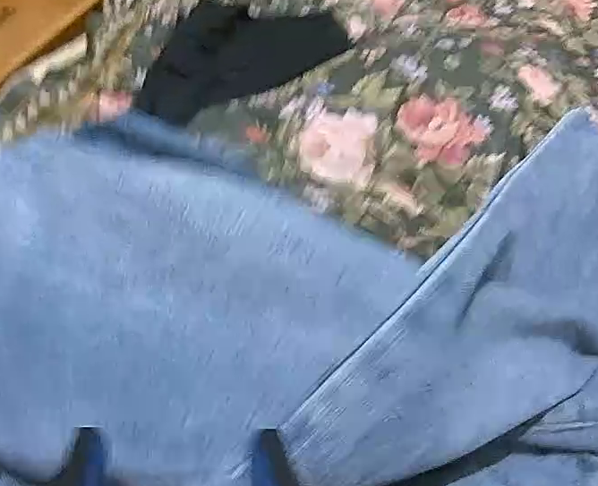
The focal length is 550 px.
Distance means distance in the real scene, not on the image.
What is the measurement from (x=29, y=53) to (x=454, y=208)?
0.616 metres

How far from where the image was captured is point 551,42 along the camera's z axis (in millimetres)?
524

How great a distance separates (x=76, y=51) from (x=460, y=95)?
448 millimetres

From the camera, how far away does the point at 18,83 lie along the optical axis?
48.9 cm

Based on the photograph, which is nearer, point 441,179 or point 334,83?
point 441,179

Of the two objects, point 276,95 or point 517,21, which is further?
point 517,21

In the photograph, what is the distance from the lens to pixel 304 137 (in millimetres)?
358

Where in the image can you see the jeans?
(99, 293)

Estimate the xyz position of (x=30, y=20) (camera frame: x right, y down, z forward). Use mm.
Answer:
(-394, -363, 742)

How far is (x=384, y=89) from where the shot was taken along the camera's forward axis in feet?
1.248

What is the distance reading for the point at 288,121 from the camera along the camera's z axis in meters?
0.367

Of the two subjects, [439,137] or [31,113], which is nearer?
[439,137]

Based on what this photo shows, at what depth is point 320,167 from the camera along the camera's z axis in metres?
0.349

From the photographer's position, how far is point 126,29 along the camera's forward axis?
60.5 cm

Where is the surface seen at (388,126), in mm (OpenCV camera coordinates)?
(61, -77, 359)

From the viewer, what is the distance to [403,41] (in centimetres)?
42.6

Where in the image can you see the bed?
(457, 15)

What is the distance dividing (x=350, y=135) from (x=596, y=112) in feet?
0.797

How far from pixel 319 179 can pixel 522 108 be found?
0.179 metres
